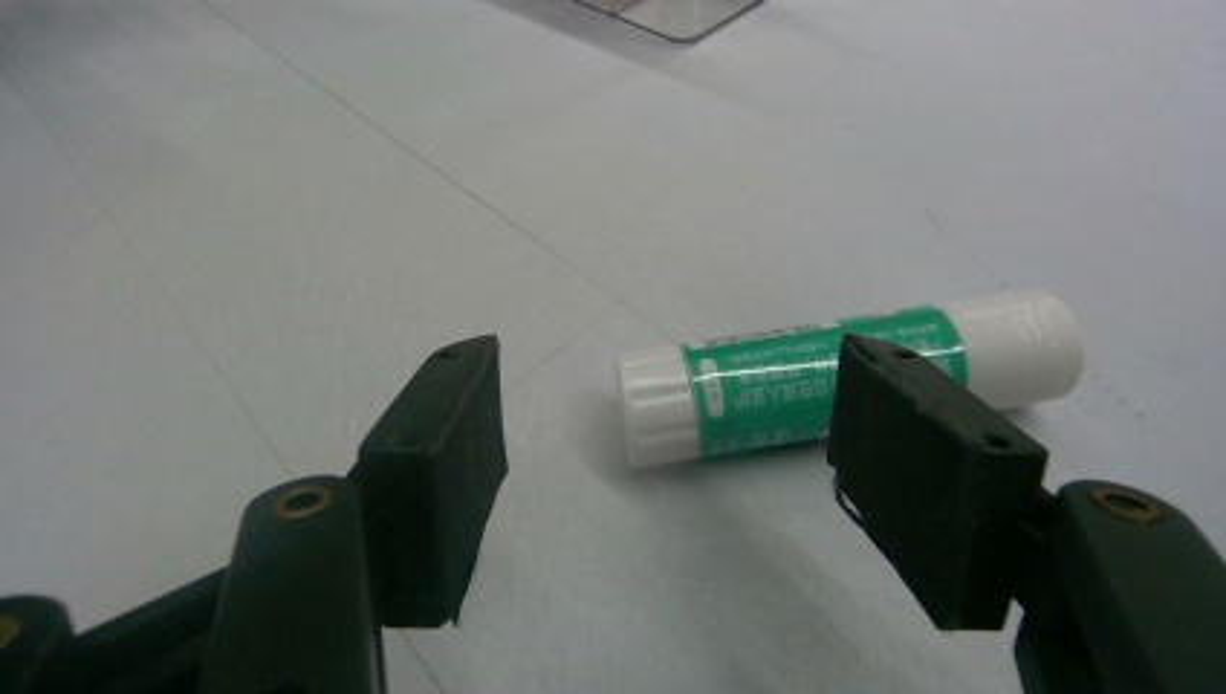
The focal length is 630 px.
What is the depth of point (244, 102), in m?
0.257
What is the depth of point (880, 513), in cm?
8.3
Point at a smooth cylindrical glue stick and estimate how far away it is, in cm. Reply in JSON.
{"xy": [732, 394], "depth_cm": 12.9}
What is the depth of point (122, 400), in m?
0.169
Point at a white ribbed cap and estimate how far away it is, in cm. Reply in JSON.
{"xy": [652, 374], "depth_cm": 13.1}
